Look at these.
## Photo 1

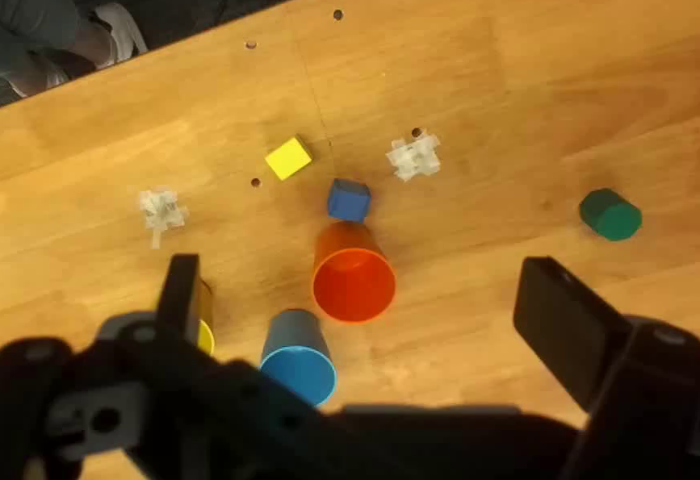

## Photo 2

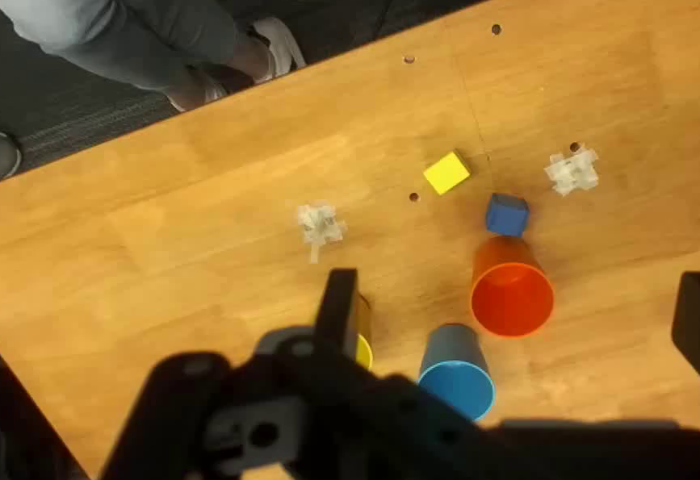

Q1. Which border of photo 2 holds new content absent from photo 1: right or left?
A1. left

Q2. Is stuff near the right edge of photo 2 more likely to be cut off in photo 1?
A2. no

